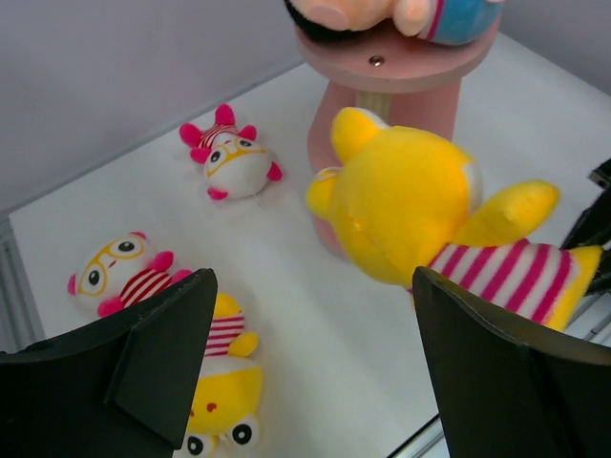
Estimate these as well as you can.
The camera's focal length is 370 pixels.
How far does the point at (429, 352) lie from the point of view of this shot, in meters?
Approximately 0.128 m.
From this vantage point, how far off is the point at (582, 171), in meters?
Approximately 0.649 m.
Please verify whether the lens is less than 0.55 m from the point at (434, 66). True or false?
True.
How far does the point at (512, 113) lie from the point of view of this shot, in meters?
Approximately 0.728 m.
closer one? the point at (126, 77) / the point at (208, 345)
The point at (208, 345).
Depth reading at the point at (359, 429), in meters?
Approximately 0.482 m.
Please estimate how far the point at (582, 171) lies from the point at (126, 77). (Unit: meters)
Approximately 0.832 m.
